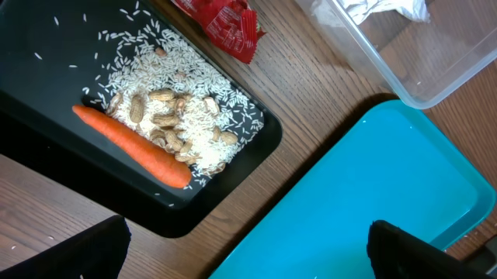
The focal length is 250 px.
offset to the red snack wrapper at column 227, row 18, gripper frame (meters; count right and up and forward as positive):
-0.018, 0.071, 0.164
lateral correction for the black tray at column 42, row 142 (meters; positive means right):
-0.209
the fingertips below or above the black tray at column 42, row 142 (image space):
below
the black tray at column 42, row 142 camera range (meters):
0.253
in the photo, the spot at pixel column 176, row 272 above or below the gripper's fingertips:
below
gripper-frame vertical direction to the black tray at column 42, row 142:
down
